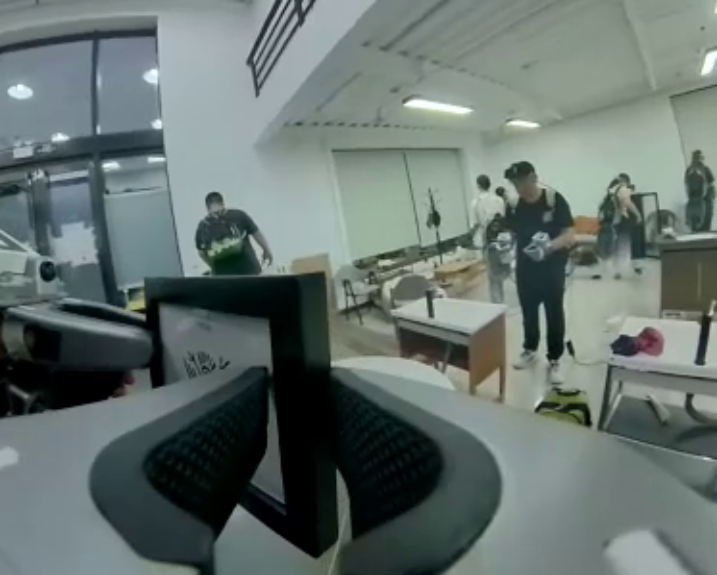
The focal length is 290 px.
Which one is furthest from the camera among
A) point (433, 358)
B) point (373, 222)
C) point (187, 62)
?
point (373, 222)

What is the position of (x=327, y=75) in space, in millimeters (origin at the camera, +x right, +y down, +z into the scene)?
(-192, -1758, 2033)

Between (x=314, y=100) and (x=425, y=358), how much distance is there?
295.5 cm

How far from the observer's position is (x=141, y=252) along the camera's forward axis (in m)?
3.046

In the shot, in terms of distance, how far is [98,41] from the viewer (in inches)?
81.35

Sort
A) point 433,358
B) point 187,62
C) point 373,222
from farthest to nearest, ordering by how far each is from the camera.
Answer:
point 373,222 > point 187,62 > point 433,358

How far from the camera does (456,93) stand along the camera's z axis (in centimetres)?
341.5

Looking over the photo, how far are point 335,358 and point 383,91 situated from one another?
3.055 m

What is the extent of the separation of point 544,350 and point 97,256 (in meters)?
4.961

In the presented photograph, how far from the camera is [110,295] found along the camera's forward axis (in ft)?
9.422

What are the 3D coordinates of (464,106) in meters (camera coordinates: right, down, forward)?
(1.458, -2.218, 3.280)

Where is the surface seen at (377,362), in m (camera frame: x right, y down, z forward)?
(0.069, 0.259, 1.037)

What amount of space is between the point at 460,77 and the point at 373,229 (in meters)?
2.683

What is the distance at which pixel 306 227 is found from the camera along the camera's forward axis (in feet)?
13.346

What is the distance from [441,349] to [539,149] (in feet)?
16.420

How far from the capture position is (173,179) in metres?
2.921

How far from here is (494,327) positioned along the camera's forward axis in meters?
1.731

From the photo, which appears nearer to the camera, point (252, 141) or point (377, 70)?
point (377, 70)

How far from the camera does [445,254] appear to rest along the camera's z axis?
5886 millimetres

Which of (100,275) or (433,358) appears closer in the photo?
(433,358)

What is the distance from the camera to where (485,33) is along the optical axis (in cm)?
206.0

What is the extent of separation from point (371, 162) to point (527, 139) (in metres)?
3.142
